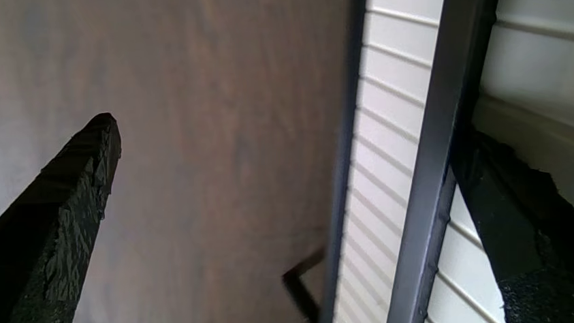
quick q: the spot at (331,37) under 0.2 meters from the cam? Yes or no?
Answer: No.
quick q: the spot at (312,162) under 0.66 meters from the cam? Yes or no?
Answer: Yes.
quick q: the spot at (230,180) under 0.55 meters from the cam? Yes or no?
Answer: Yes.
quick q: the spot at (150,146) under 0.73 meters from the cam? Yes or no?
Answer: Yes.
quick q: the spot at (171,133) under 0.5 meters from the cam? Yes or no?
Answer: Yes.
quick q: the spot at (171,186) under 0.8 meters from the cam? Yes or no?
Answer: Yes.
